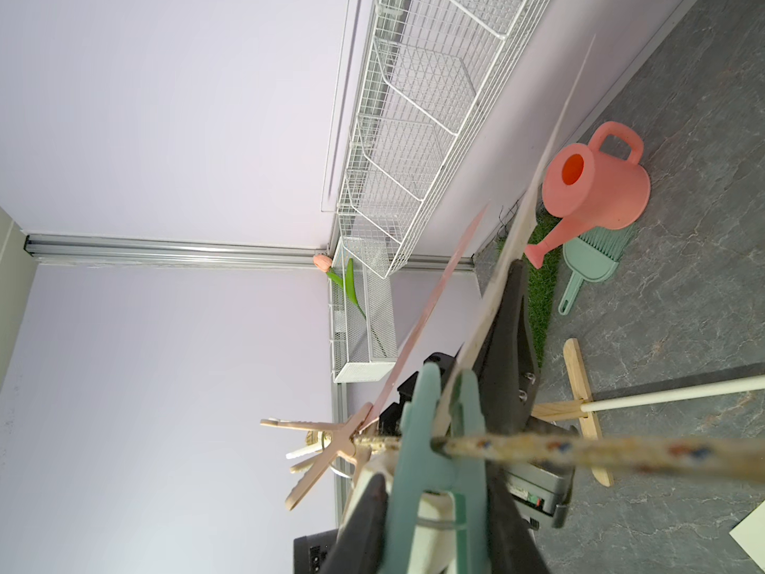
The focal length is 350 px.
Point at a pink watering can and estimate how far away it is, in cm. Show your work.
Pixel: (594, 185)
Edges: (561, 150), (597, 226)
Apparent size = √((597 - 561)² + (226 - 150)²) = 84 px
Physical size ≈ 11.3 cm
Depth = focal length × physical size / apparent size = 350 × 11.3 / 84 = 47.1 cm
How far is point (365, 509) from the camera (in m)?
0.08
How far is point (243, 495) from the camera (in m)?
0.67
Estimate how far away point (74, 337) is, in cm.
68.1
